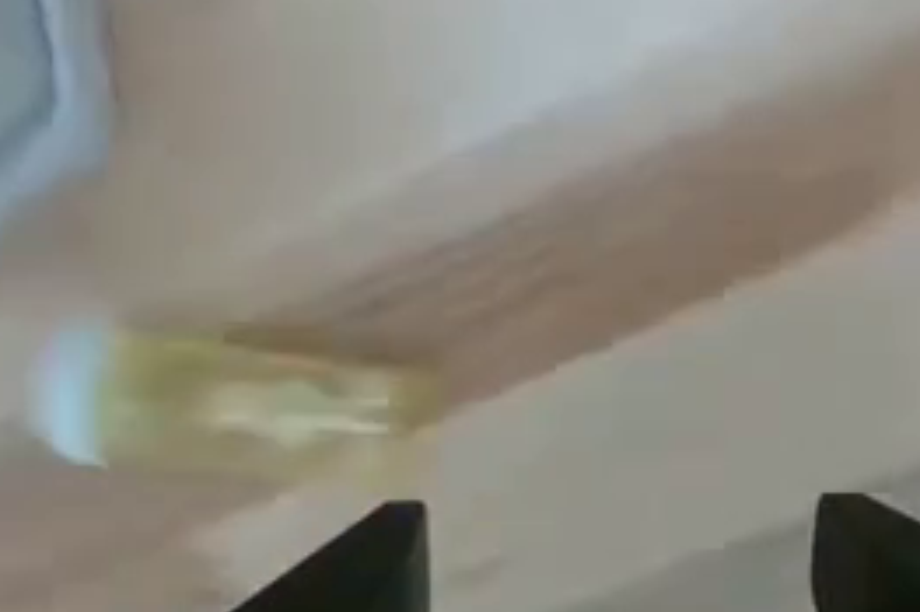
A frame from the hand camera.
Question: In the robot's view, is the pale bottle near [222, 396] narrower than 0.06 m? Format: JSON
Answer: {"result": true}

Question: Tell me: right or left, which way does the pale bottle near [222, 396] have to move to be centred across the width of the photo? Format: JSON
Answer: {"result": "right"}

